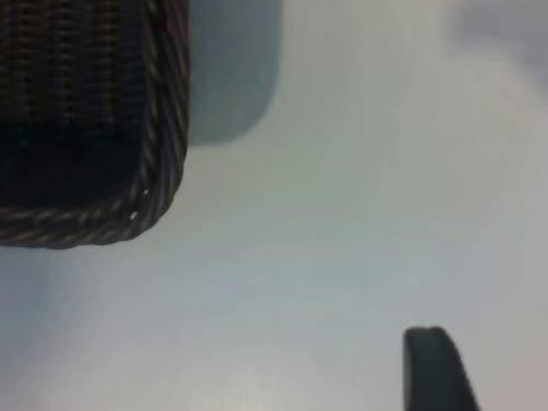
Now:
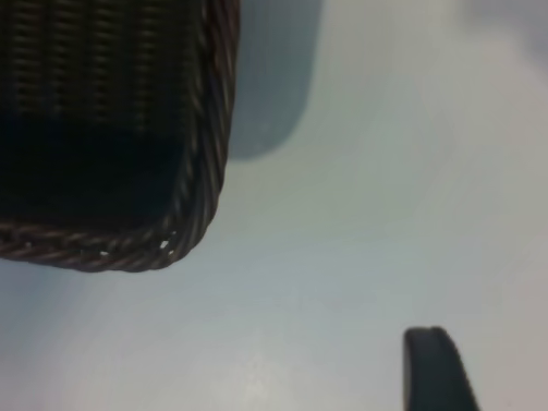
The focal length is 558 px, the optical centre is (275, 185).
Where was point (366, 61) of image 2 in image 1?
[358, 89]
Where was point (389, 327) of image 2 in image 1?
[384, 353]
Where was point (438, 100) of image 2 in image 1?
[429, 127]
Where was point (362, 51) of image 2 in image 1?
[353, 79]
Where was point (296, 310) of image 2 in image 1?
[291, 336]
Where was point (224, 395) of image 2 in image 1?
out of view
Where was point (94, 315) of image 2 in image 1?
[88, 343]
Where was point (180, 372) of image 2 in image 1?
[174, 400]
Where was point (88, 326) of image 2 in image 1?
[82, 354]
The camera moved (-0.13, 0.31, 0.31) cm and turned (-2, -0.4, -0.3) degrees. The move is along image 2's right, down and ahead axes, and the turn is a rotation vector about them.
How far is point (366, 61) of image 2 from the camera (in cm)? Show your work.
Same point in image 1: (358, 89)
Lens distortion: small
Without the rotation = (358, 89) rotated by (2, 0.4, 0.3) degrees = (363, 69)
Shift in y = 69 - 61 = 8 px, too small to triangulate
Depth ≈ 29.3 cm
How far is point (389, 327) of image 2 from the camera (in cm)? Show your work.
Same point in image 1: (384, 353)
Lens distortion: small
Without the rotation = (384, 353) rotated by (2, 0.4, 0.3) degrees = (386, 333)
Shift in y = 333 - 327 = 6 px, too small to triangulate
Depth ≈ 28.9 cm
